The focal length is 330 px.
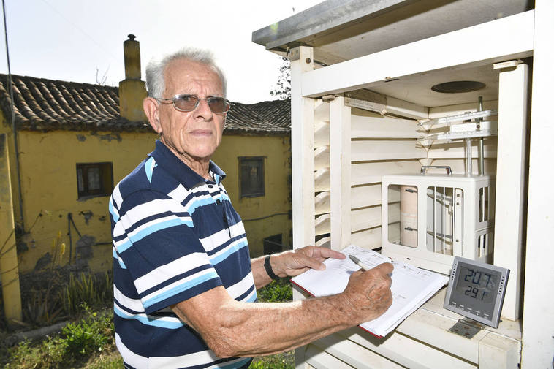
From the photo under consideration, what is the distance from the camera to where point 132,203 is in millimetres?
1179

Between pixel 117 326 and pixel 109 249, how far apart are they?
6.63 metres

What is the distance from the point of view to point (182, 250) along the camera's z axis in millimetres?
1111

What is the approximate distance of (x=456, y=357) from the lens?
1.43 metres

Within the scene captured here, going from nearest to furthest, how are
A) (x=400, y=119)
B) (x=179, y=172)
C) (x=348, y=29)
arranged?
(x=179, y=172), (x=348, y=29), (x=400, y=119)

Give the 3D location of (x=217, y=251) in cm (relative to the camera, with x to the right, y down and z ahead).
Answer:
(-25, 29, 142)

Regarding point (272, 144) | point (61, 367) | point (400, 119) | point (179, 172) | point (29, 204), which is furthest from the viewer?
point (272, 144)

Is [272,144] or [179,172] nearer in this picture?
[179,172]

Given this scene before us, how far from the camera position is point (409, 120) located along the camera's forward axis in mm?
2746

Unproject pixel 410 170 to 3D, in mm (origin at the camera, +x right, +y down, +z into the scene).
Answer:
(1153, -120, 2865)

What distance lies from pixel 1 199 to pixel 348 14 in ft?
18.7

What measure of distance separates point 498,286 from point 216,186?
131cm

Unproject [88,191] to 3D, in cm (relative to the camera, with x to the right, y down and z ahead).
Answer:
(-411, 14, 725)

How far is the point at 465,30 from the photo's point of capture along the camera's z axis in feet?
4.27

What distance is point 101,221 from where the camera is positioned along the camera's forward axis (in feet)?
23.5

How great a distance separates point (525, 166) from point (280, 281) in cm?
589

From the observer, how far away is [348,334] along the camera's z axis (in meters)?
1.88

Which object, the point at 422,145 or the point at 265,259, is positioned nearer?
the point at 265,259

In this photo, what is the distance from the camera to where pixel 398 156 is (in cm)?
266

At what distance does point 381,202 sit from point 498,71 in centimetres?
109

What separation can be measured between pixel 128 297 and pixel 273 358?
11.4 ft

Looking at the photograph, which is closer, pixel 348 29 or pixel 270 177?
pixel 348 29

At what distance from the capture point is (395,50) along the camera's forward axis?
1.52 m
